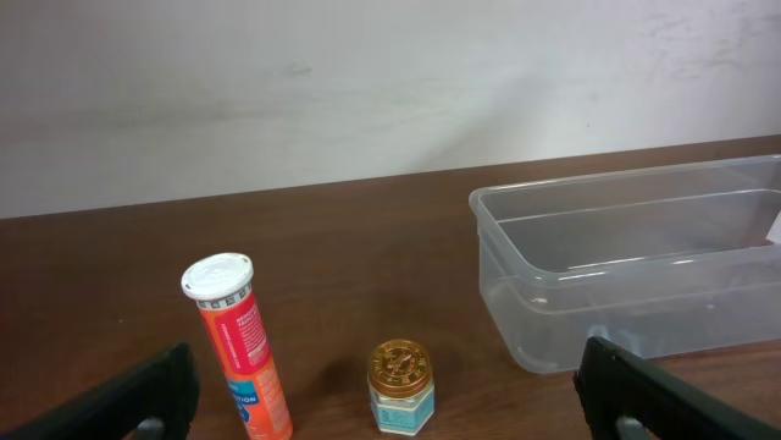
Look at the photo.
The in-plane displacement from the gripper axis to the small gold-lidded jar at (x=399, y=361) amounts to 6 millimetres to the right and 115 millimetres down.
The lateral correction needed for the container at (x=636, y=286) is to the right.
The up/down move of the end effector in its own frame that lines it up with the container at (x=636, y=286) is 81 millimetres down.
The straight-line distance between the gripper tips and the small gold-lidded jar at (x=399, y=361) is 161 millimetres.
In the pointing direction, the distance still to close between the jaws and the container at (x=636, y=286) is 144 millimetres.
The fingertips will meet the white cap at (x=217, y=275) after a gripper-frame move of 86 millimetres to the left, 39 millimetres down and 94 millimetres forward.
